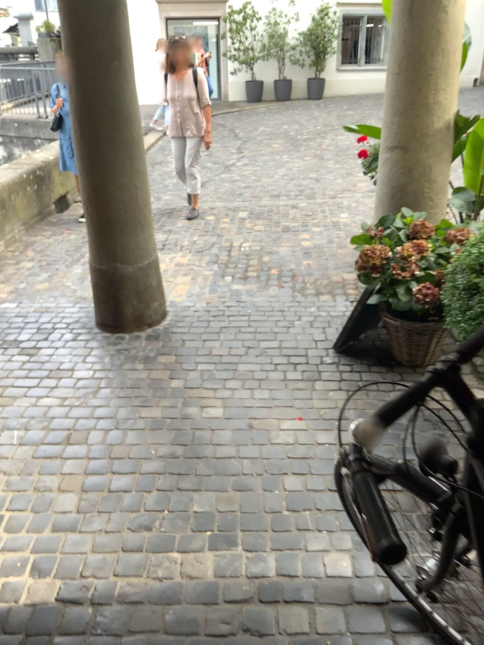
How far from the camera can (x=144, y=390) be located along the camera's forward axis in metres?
2.70

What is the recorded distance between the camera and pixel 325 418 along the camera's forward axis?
2.44 meters

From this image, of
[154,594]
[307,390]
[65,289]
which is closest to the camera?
[154,594]

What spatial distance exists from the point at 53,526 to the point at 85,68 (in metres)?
2.15

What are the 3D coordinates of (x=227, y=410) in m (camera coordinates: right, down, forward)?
(-0.07, 0.44, 2.51)

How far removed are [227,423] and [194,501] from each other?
491mm

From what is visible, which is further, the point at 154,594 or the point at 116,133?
the point at 116,133

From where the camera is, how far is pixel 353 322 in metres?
2.94

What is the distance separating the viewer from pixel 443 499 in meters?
1.08

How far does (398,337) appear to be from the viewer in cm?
277

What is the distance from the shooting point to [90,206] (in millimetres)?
3023

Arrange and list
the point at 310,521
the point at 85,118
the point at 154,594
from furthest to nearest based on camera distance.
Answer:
the point at 85,118, the point at 310,521, the point at 154,594

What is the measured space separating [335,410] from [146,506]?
0.95 meters

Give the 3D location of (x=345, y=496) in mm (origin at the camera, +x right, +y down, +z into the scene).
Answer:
(149, 258, 771)

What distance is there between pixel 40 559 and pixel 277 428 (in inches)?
41.7

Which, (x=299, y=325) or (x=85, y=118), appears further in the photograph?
(x=299, y=325)

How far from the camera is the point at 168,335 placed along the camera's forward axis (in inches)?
128

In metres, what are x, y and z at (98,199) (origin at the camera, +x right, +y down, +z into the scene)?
(-0.79, -0.65, 3.00)

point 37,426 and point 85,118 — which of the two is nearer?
point 37,426

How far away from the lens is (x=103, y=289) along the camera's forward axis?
3.26 m

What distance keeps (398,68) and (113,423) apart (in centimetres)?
221

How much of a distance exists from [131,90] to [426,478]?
2510 millimetres

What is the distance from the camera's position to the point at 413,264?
8.09ft
